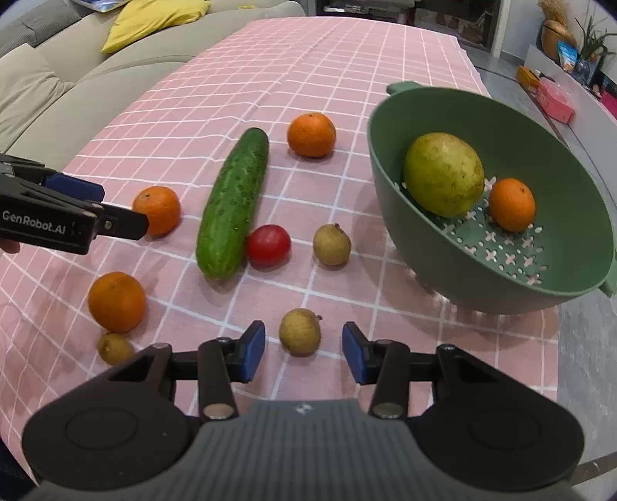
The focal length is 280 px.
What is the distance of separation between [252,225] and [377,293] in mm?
111

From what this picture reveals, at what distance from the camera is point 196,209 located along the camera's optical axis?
0.242 metres

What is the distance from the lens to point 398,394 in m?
0.062

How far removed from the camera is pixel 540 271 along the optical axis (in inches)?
7.16

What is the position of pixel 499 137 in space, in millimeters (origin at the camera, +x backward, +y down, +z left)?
(-206, -112, -181)

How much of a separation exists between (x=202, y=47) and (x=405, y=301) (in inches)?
32.31

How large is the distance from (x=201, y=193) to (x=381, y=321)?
0.191 meters

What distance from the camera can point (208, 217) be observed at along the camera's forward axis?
0.635 feet

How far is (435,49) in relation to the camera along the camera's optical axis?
1.623 feet

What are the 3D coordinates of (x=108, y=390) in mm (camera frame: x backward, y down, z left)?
(-54, 32, 48)

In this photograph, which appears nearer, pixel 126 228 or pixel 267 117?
pixel 126 228

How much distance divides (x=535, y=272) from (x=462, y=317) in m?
0.089

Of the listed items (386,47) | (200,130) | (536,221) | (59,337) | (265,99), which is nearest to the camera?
(59,337)

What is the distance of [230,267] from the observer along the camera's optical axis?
0.182 meters

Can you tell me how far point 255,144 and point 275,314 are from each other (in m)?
0.147

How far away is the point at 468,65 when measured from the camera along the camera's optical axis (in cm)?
45.0

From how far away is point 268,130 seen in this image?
30.2 centimetres

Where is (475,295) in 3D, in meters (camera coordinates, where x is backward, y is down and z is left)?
(-0.134, 0.019, -0.090)

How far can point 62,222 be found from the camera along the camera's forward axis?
104mm

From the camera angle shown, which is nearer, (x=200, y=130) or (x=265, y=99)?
(x=200, y=130)

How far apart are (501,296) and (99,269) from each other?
0.989ft

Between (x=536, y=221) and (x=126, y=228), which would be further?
(x=536, y=221)

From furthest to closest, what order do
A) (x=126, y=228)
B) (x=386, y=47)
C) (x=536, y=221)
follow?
(x=386, y=47)
(x=536, y=221)
(x=126, y=228)
